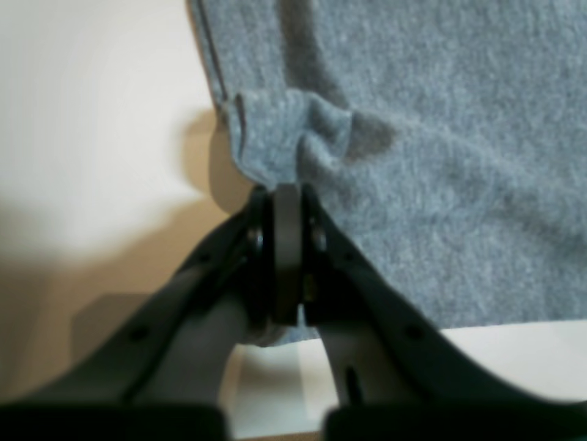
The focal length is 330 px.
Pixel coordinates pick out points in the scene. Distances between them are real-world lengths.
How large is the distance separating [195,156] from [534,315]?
7.33 inches

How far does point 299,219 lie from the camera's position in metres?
0.101

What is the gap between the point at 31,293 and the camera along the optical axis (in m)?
0.129

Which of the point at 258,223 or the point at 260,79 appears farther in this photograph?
the point at 260,79

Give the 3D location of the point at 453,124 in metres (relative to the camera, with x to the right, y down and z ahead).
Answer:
(0.080, -0.048, 0.171)

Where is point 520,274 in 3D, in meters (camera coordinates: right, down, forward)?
(0.117, 0.028, 0.174)

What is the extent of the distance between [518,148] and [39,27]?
22.5 centimetres

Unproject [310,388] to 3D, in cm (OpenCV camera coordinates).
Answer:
(0.7, 7.7, 15.1)

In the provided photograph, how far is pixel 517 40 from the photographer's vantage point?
173 millimetres

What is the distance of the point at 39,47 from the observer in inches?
4.85

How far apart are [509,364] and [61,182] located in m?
0.229

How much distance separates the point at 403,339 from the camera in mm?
63

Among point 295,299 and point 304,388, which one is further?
point 304,388

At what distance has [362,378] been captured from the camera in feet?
0.246

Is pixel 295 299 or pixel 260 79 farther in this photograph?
pixel 260 79

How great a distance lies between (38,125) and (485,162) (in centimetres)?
19.5

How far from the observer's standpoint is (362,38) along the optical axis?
0.160 meters

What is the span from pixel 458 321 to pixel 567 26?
0.161 metres

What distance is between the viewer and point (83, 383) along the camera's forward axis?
51mm

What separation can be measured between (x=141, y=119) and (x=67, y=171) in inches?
1.40

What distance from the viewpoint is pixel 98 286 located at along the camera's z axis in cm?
13.2
